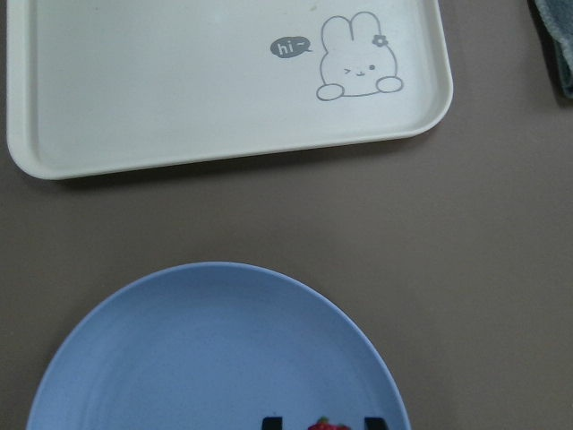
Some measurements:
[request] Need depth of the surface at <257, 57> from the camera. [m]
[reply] 0.297
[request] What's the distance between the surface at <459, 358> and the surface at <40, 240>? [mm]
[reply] 290
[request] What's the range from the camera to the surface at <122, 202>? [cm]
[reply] 28.8
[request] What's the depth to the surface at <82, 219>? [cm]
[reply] 28.8
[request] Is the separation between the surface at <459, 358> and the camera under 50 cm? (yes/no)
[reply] yes
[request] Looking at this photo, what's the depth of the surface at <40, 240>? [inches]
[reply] 11.3
